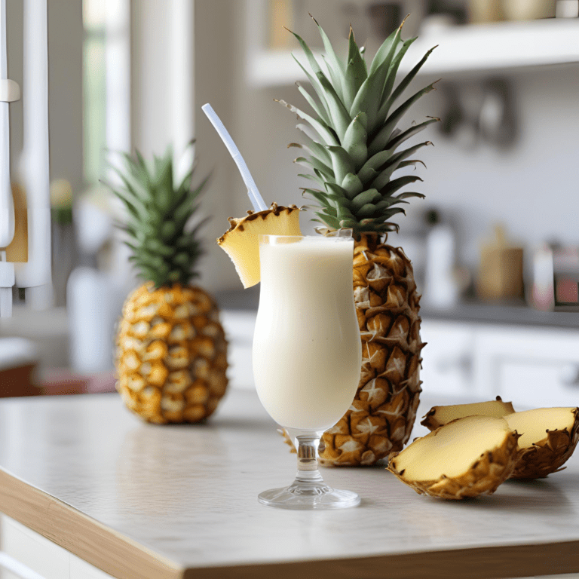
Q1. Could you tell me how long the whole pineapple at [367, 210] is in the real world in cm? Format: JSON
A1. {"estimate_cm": 33.7}

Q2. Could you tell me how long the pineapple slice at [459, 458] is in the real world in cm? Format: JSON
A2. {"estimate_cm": 8.9}

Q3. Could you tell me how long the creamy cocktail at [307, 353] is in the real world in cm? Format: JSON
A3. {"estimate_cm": 19.5}

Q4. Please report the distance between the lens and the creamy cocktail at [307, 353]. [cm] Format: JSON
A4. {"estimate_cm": 95.2}

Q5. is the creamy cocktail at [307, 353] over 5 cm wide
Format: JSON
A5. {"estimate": true}

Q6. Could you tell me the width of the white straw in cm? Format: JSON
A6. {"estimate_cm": 0.7}

